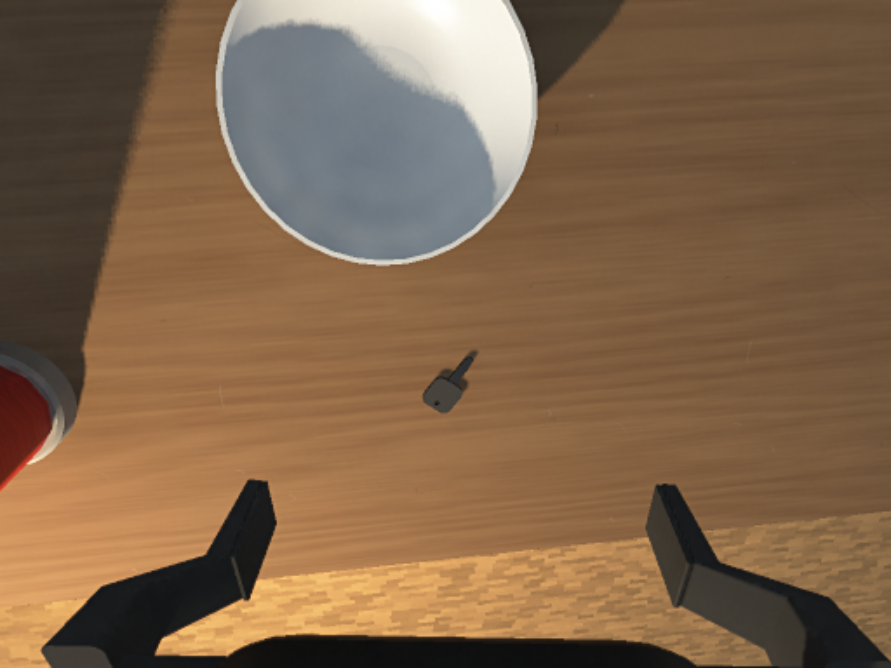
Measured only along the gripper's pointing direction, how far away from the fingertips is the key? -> approximately 23.6 centimeters
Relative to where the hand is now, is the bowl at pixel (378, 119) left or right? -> left
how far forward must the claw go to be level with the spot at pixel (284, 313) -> approximately 23.4 centimeters
